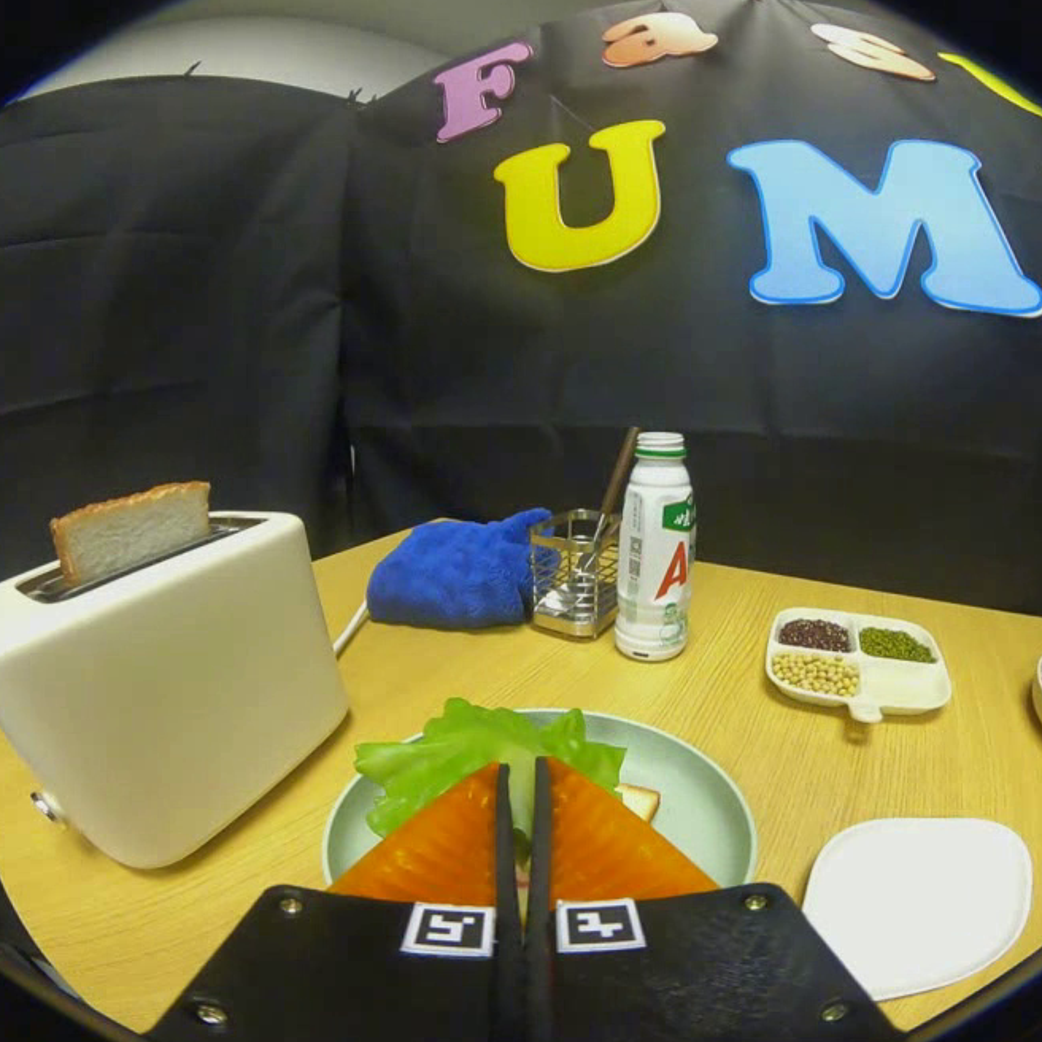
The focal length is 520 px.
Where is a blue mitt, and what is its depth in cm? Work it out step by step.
Position in the image: (458, 574)
Endpoints: (369, 578), (529, 567)
Apparent size = √((529 − 369)² + (578 − 567)²) = 160 px
Actual size ≈ 16.2 cm
Depth = focal length × actual size ÷ apparent size = 520 × 16.2 ÷ 160 = 52.6 cm
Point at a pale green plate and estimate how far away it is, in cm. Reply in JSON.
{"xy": [704, 796], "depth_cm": 23.8}
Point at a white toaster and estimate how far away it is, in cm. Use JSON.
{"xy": [164, 701], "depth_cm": 19.2}
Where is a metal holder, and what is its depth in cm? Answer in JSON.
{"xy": [577, 571], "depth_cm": 45.4}
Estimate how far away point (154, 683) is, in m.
0.188
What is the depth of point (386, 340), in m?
0.866
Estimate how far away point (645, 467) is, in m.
0.379
